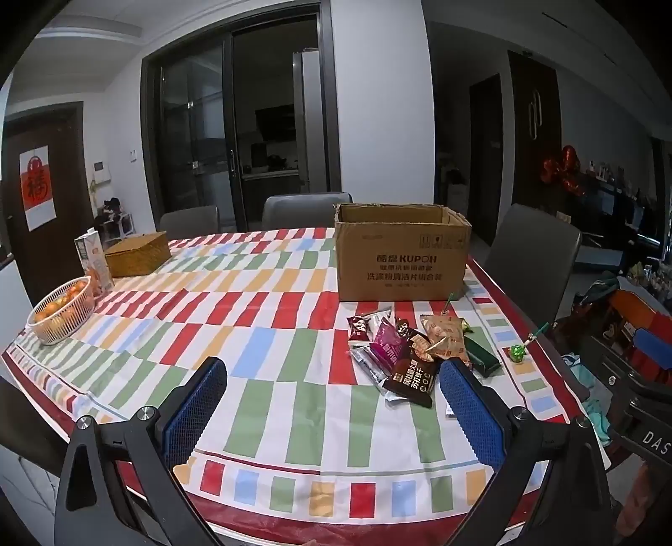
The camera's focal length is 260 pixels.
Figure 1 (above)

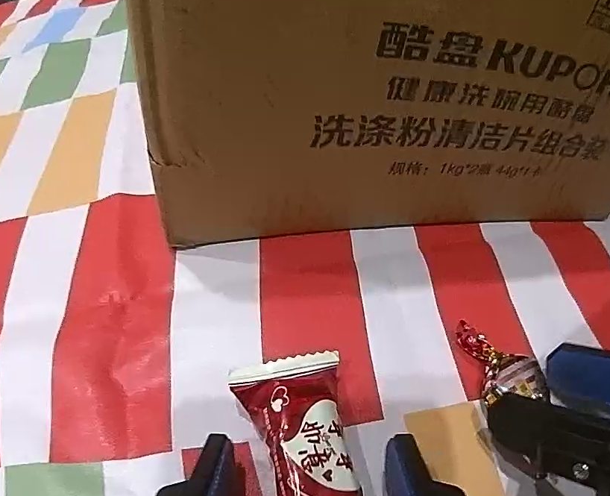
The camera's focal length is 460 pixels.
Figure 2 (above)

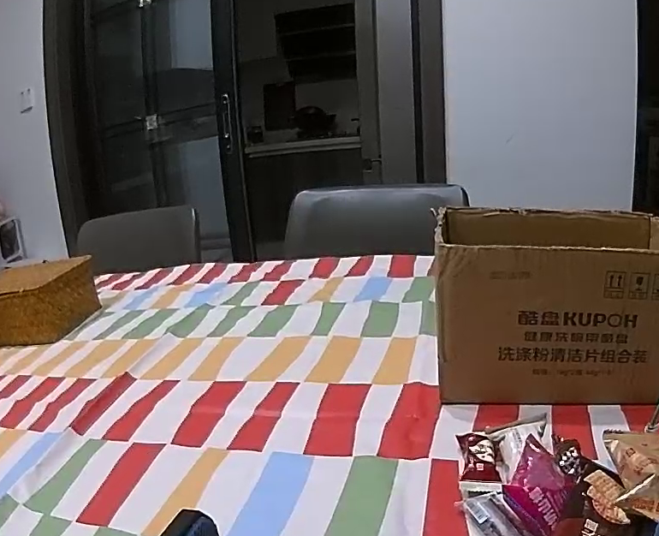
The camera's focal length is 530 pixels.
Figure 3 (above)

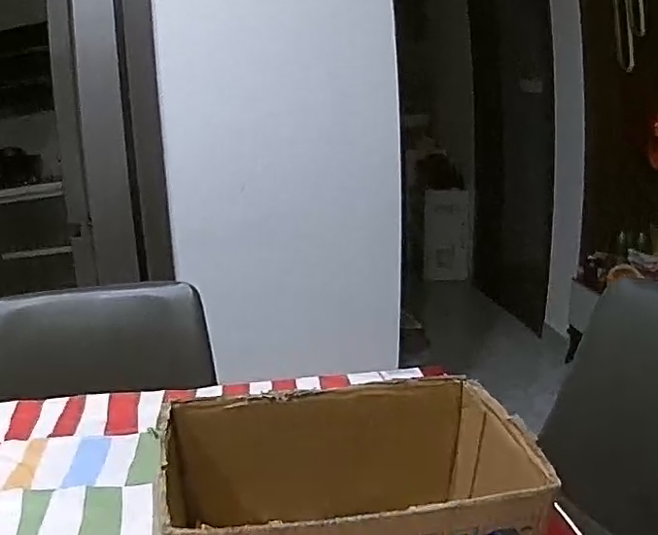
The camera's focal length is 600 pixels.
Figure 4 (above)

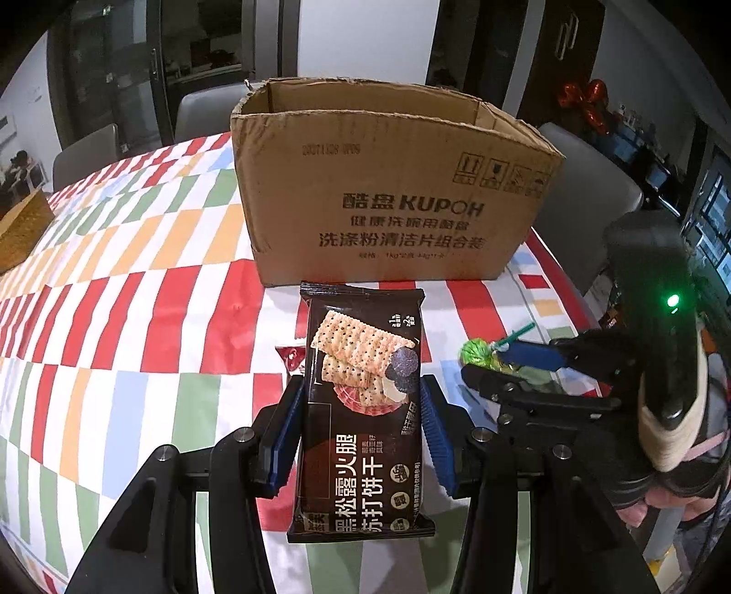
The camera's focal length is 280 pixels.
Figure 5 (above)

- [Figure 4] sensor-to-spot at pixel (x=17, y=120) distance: 330.9 centimeters
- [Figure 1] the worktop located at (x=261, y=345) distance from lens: 37.5 centimeters
